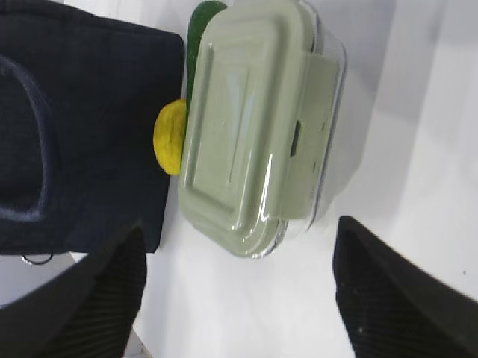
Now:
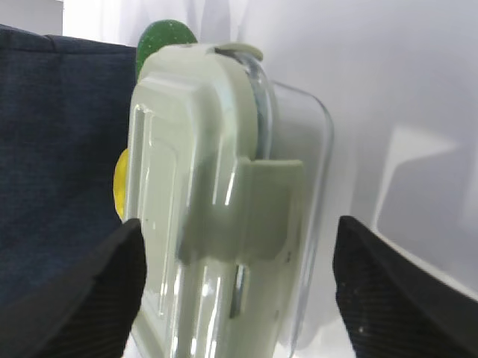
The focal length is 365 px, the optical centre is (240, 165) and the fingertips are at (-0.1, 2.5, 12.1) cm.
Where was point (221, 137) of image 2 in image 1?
[290, 40]
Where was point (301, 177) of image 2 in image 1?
[335, 72]
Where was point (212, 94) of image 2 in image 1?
[283, 17]
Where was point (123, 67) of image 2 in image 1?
[158, 46]
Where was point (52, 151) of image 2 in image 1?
[104, 106]
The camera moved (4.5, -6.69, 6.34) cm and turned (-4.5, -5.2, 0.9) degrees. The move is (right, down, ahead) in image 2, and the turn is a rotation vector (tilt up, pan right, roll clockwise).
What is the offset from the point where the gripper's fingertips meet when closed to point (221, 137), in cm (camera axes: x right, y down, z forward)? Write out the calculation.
Same point in image 1: (290, 40)
Lens distortion: small
Corrected for the turn = (290, 40) rotated by (4.5, 5.2, -0.9) degrees = (324, 3)
Disparity in y = 3 − 137 = -134 px
Pixels from centre = 3 − 165 = -162 px
Depth = (focal length × move down − pixels from centre × move ahead) ÷ disparity = (365 × (-6.69) − (-162) × 6.34) ÷ (-134) = (-2441.85 − (-1027.08)) ÷ (-134) = -1414.77 ÷ (-134) = 10.6 cm
Right of the camera = (x − centre x) × depth ÷ focal length = (221 − 240) × 10.6 ÷ 365 = -0.6 cm
Down from the camera = (y − centre y) × depth ÷ focal length = (137 − 165) × 10.6 ÷ 365 = -0.8 cm
From the fingertips = (right, down, depth) − fingertips = (-0.6, -0.8, 10.6) − (-0.1, 2.5, 12.1) = (-0.5, -3.3, -1.5) cm
Between the fingers? no
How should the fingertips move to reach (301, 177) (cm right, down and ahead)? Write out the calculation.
Same point in image 1: (335, 72)
Lens distortion: small
Corrected for the turn = (335, 72) rotated by (4.5, 5.2, -0.9) degrees = (372, 36)
Disparity in y = 36 − 177 = -141 px
Pixels from centre = 36 − 165 = -129 px
Depth = (focal length × move down − pixels from centre × move ahead) ÷ disparity = (365 × (-6.69) − (-129) × 6.34) ÷ (-141) = (-2441.85 − (-817.86)) ÷ (-141) = -1623.99 ÷ (-141) = 11.5 cm
Right of the camera = (x − centre x) × depth ÷ focal length = (301 − 240) × 11.5 ÷ 365 = 1.9 cm
Down from the camera = (y − centre y) × depth ÷ focal length = (177 − 165) × 11.5 ÷ 365 = 0.4 cm
From the fingertips = (right, down, depth) − fingertips = (1.9, 0.4, 11.5) − (-0.1, 2.5, 12.1) = (2.0, -2.1, -0.6) cm
Between the fingers? no
